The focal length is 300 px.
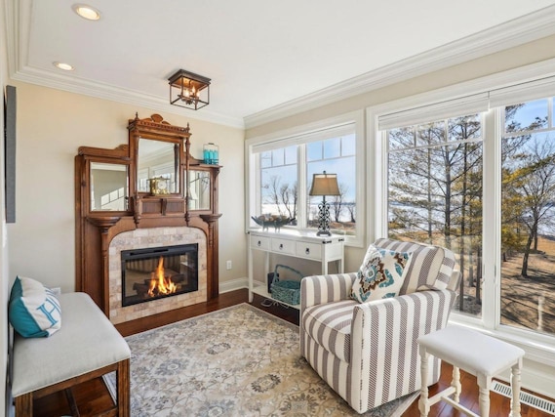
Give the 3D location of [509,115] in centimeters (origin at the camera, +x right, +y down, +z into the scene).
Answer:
(173, -69, 217)

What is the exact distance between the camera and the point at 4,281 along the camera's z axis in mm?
1560

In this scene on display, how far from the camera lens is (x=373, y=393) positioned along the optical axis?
1.79 meters

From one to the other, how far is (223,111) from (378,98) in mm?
2025

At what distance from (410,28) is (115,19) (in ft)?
6.43

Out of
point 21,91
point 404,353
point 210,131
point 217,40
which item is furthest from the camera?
point 210,131

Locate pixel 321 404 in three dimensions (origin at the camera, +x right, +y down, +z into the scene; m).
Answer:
(0.28, 1.23, 1.88)

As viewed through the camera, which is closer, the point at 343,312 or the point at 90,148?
the point at 343,312

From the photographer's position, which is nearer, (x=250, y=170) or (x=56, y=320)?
(x=56, y=320)

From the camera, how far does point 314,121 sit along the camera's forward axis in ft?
11.3

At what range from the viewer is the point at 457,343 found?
153 centimetres

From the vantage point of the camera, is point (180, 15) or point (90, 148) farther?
point (90, 148)

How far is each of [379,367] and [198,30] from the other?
8.21ft

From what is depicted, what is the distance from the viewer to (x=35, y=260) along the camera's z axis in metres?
2.85

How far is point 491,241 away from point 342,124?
1.76 meters

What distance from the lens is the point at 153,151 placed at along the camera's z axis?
3.47 m

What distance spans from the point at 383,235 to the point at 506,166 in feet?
3.74

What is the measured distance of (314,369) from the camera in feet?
7.24

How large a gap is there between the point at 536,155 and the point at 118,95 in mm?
3808

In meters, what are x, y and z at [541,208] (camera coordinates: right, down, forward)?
(1.87, 0.00, 2.05)

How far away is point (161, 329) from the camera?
3.00 m

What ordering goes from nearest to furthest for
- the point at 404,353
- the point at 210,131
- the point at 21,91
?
the point at 404,353
the point at 21,91
the point at 210,131

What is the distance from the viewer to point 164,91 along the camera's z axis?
3.28m
